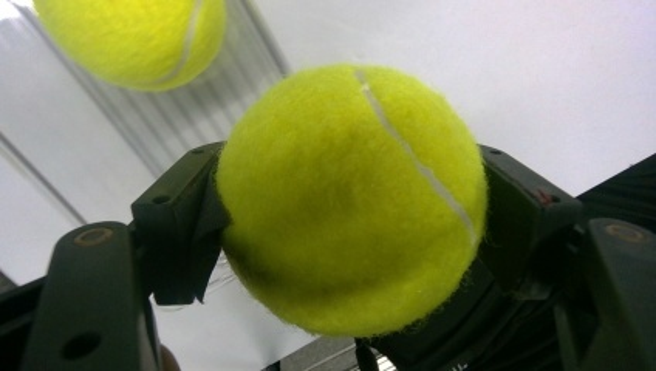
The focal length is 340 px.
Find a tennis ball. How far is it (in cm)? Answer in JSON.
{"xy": [351, 187], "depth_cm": 6.8}
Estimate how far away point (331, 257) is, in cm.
7.1
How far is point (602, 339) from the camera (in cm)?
5.6
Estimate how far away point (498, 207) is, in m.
0.08
